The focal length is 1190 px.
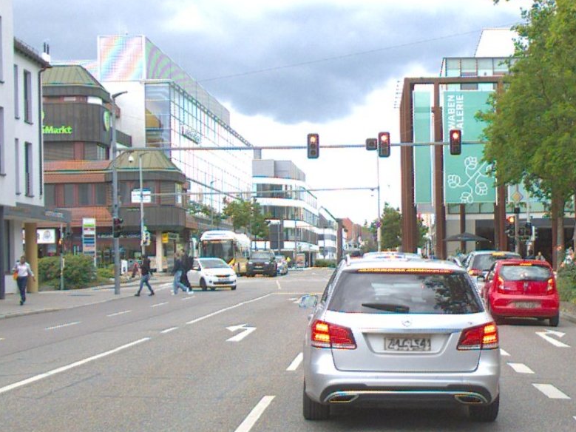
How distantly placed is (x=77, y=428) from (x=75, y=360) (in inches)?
281

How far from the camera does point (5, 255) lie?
4557 centimetres

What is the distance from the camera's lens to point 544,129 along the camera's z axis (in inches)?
1727

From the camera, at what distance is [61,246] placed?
3100 inches

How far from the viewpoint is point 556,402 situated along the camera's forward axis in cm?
1221

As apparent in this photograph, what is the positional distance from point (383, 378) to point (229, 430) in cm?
142

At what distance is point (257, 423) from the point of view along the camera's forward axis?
35.7 ft

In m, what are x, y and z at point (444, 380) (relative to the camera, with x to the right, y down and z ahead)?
(1.32, 1.33, 9.99)

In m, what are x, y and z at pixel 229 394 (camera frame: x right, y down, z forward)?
(-0.64, 1.87, 13.18)

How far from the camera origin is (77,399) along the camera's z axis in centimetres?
1253

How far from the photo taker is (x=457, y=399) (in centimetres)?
996

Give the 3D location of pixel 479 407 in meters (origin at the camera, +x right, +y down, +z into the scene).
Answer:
(1.72, 1.65, 10.61)

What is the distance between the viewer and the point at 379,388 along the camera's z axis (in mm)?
10037

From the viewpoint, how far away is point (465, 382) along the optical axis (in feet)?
32.8

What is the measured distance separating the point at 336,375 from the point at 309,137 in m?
41.8

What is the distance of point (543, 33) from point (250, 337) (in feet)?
49.3
